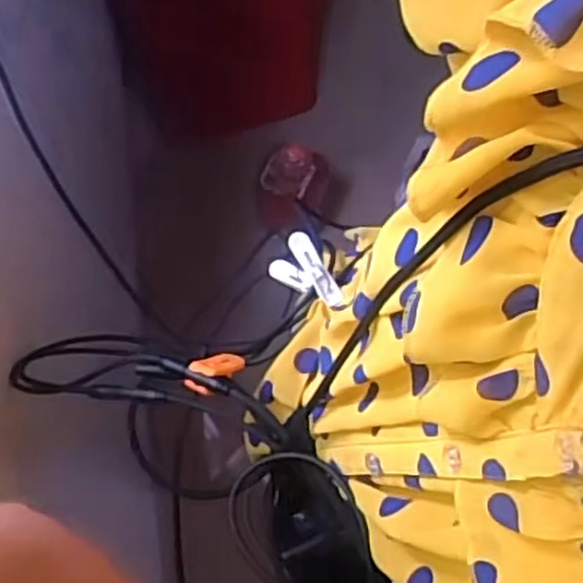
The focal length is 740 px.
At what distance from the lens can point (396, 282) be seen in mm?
347

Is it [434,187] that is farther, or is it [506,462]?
[506,462]

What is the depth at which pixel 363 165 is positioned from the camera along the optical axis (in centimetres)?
141.7

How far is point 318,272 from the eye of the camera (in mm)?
528

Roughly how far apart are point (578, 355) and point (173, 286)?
1.192m

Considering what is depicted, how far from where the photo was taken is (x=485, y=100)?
0.225m

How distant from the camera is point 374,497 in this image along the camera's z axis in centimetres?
41.8

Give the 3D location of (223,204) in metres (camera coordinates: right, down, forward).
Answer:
(-0.125, -0.165, 1.382)

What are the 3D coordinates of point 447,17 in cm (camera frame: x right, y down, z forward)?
(5.6, -9.7, 25.7)

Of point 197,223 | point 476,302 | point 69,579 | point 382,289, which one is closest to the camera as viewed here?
point 476,302

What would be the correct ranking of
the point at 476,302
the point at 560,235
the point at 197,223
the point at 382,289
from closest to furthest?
the point at 560,235 → the point at 476,302 → the point at 382,289 → the point at 197,223

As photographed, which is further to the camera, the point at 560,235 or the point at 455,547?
the point at 455,547

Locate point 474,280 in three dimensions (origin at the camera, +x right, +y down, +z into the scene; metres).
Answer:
(0.067, -0.004, 0.268)

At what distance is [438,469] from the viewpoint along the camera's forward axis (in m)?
0.341

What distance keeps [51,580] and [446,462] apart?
6.87 inches

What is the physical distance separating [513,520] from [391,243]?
139mm

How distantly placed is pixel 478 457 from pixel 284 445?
0.195m

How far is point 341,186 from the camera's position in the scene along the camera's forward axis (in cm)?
142.8

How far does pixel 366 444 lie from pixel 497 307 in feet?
0.530

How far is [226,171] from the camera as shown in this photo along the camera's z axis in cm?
137.4

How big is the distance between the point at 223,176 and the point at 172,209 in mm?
113

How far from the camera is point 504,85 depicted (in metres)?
0.220
